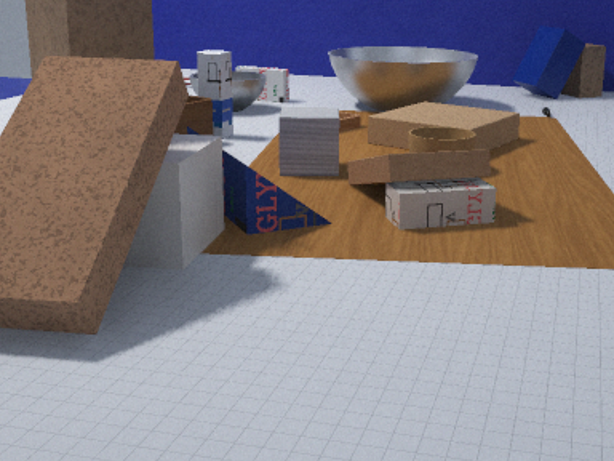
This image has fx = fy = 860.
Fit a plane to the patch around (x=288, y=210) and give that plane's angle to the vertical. 0°
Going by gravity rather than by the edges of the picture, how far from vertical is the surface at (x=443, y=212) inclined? 0°
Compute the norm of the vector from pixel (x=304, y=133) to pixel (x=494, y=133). 222 millimetres
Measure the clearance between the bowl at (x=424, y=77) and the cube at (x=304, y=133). 235 millimetres
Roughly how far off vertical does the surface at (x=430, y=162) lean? 16°
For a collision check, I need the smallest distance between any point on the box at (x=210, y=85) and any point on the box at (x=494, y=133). 147 millimetres
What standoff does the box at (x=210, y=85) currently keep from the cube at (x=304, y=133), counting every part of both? 122 millimetres
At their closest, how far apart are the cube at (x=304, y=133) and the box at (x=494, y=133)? 88 millimetres
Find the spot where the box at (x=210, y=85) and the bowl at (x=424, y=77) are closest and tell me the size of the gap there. 180 millimetres
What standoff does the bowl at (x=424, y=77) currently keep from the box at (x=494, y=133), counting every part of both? 53 millimetres
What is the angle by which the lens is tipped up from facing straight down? 72°
